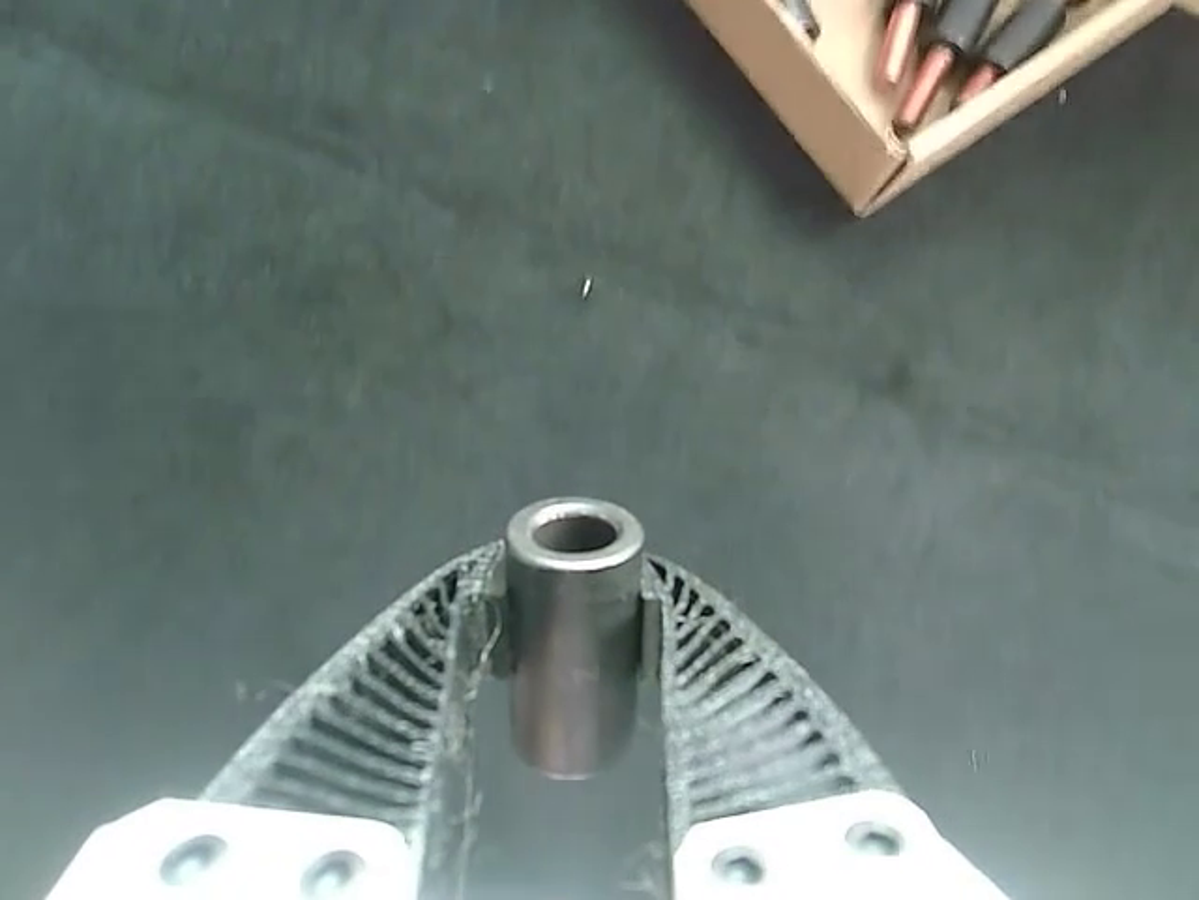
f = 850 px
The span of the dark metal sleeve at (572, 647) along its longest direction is 4 centimeters.
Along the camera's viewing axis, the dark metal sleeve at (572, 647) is 12 centimeters out.
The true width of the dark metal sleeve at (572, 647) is 2 centimeters.
